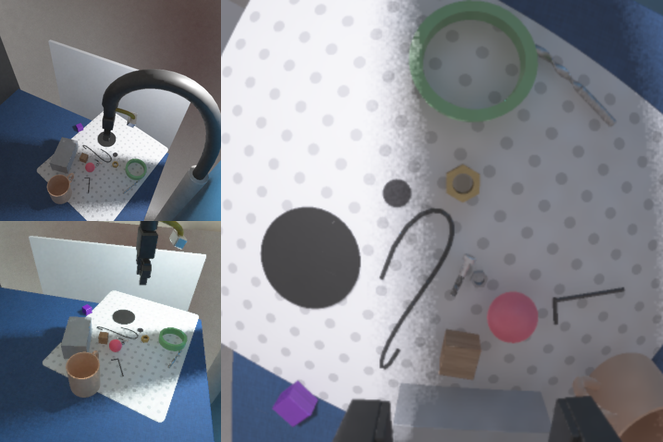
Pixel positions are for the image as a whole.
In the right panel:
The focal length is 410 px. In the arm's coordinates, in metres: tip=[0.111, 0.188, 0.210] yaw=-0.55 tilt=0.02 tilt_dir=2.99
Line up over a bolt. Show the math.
Bolt: pixel (462, 273)
Spot straight below the gripper: (456, 230)
Error right in the picture ≈ 0.006 m
Error up in the picture ≈ -0.033 m
Picture right, in the arm's axes = (cos(yaw), sin(yaw)) = (cos(-0.55), sin(-0.55)) = (0.853, -0.523)
Picture up, in the arm's axes = (-sin(yaw), cos(yaw)) = (0.523, 0.853)
Move = error right × picture right + error up × picture up = 0.006 × (0.853, -0.523) + (-0.033) × (0.523, 0.853) = (-0.012, -0.031) m
New position = tip + move = (0.111, 0.188) + (-0.012, -0.031) = (0.099, 0.157) m
Distance to move = √((-0.012)² + (-0.031)²) = 0.033 m
Lined up before moving (within 0.02 m)? 0.033 ≥ 0.02, so no
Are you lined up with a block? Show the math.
Block: pixel (460, 355)
Spot straight below the gripper: (456, 230)
Error right in the picture ≈ 0.004 m
Error up in the picture ≈ -0.098 m
Picture right, in the arm's axes = (cos(yaw), sin(yaw)) = (cos(-0.55), sin(-0.55)) = (0.853, -0.523)
Picture up, in the arm's axes = (-sin(yaw), cos(yaw)) = (0.523, 0.853)
Move = error right × picture right + error up × picture up = 0.004 × (0.853, -0.523) + (-0.098) × (0.523, 0.853) = (-0.048, -0.086) m
New position = tip + move = (0.111, 0.188) + (-0.048, -0.086) = (0.063, 0.102) m
Distance to move = √((-0.048)² + (-0.086)²) = 0.098 m
Lined up (within 0.02 m)? 0.098 ≥ 0.02, so no
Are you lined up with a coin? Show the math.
Coin: pixel (396, 192)
Spot straight below the gripper: (456, 230)
Error right in the picture ≈ -0.048 m
Error up in the picture ≈ 0.033 m
Picture right, in the arm's axes = (cos(yaw), sin(yaw)) = (cos(-0.55), sin(-0.55)) = (0.853, -0.523)
Picture up, in the arm's axes = (-sin(yaw), cos(yaw)) = (0.523, 0.853)
Move = error right × picture right + error up × picture up = -0.048 × (0.853, -0.523) + 0.033 × (0.523, 0.853) = (-0.024, 0.053) m
New position = tip + move = (0.111, 0.188) + (-0.024, 0.053) = (0.087, 0.241) m
Distance to move = √((-0.024)² + 0.053²) = 0.058 m
Lined up (within 0.02 m)? 0.058 ≥ 0.02, so no
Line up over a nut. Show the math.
Nut: pixel (467, 193)
Spot straight below the gripper: (456, 230)
Error right in the picture ≈ 0.008 m
Error up in the picture ≈ 0.033 m
Picture right, in the arm's axes = (cos(yaw), sin(yaw)) = (cos(-0.55), sin(-0.55)) = (0.853, -0.523)
Picture up, in the arm's axes = (-sin(yaw), cos(yaw)) = (0.523, 0.853)
Move = error right × picture right + error up × picture up = 0.008 × (0.853, -0.523) + 0.033 × (0.523, 0.853) = (0.024, 0.024) m
New position = tip + move = (0.111, 0.188) + (0.024, 0.024) = (0.135, 0.212) m
Distance to move = √(0.024² + 0.024²) = 0.034 m
Lined up before moving (within 0.02 m)? 0.034 ≥ 0.02, so no
